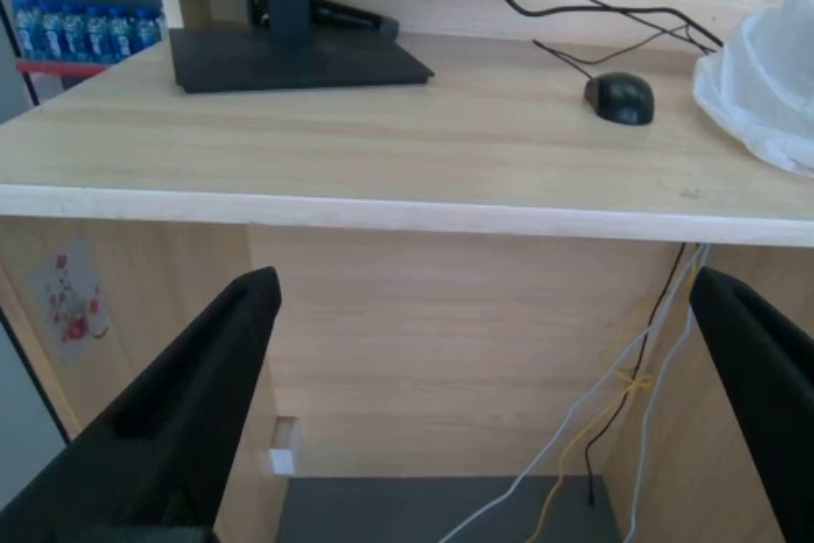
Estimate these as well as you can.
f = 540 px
If the camera swivels sideways, in which direction, left or right, does the bottle at (97,27) get centred before it is lost? left
If a photographer sorted just the black mouse and the bottle at (97,27) into near and far layers, would the black mouse go in the background or the foreground? the foreground
With equal real widths, which would appear wider in the image: the black mouse or the bottle at (97,27)? the black mouse
Rotate this picture by 180°. Which side is the bottle at (97,27) on relative to the black mouse, right or left? right
Which side should I shove the black mouse from, left or right, so it slides out of the frame across the closer side edge? left
